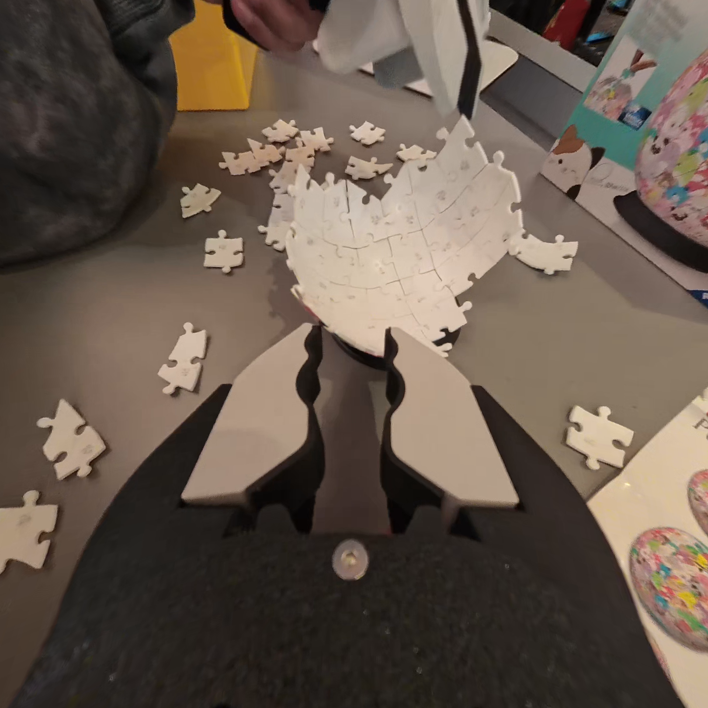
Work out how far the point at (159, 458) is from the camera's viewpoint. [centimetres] 6.9 cm
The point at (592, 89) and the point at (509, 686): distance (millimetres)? 331 mm
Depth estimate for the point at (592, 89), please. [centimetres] 21.5 cm
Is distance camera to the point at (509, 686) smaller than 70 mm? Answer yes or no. yes
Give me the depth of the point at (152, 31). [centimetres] 17.7 cm
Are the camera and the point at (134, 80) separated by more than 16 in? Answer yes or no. no
